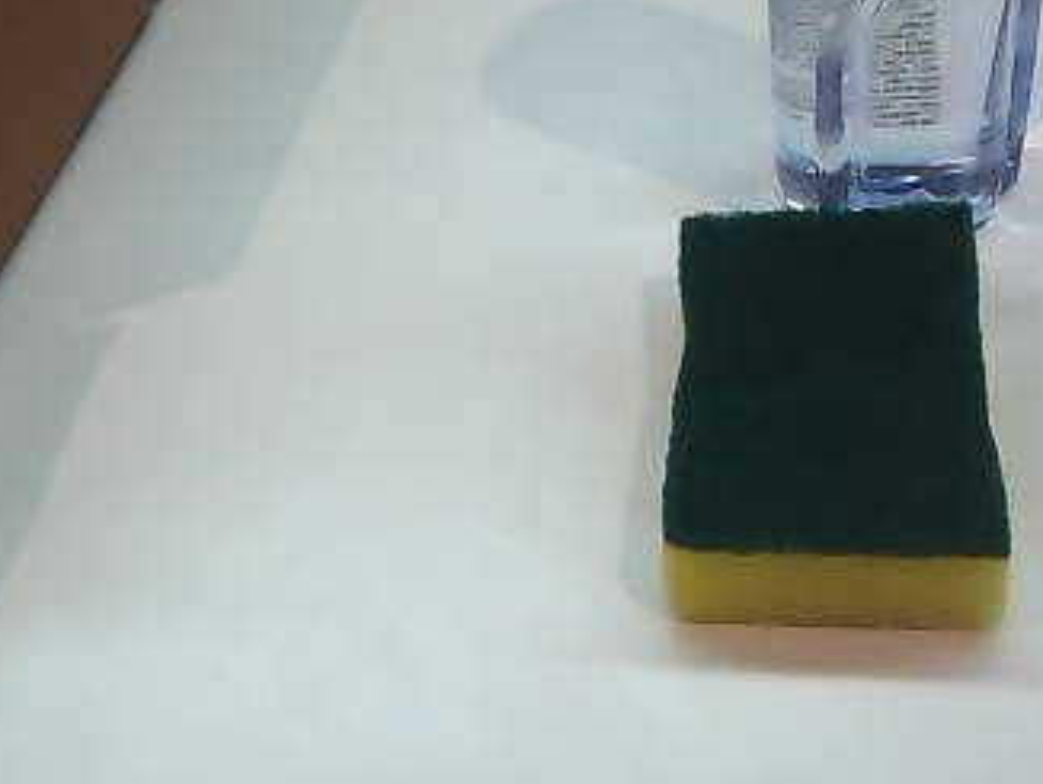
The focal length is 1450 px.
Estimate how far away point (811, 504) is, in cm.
30.7
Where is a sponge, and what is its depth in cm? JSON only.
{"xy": [830, 465], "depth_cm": 31.3}
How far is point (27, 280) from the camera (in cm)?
45.7
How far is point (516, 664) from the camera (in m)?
0.33
